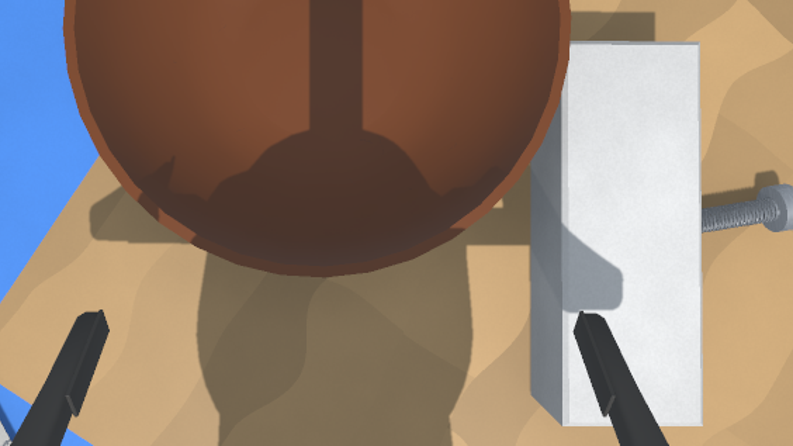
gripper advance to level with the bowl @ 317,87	4.1in
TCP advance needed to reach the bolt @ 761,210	2.9in
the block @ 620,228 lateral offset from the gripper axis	3.1in right
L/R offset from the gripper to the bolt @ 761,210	5.3in right
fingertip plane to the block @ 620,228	2.0in
